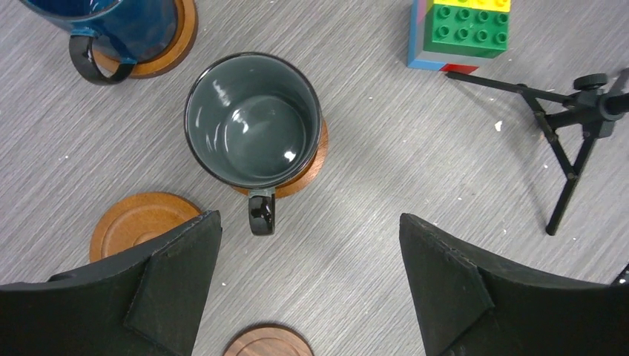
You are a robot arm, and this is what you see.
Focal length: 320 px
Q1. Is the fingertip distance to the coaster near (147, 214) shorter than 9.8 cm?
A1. no

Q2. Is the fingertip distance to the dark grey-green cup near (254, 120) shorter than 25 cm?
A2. yes

